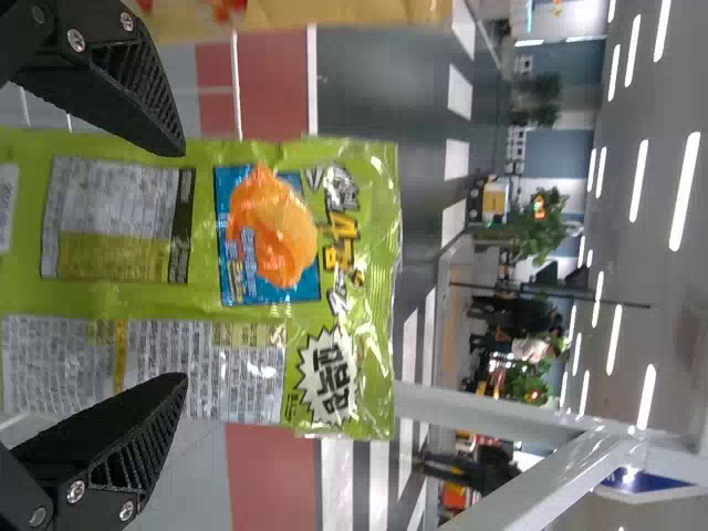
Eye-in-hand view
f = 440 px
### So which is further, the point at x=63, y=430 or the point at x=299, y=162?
the point at x=299, y=162

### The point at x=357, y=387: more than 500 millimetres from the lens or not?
no

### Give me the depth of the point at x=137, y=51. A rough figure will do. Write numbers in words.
one hundred twenty-four millimetres

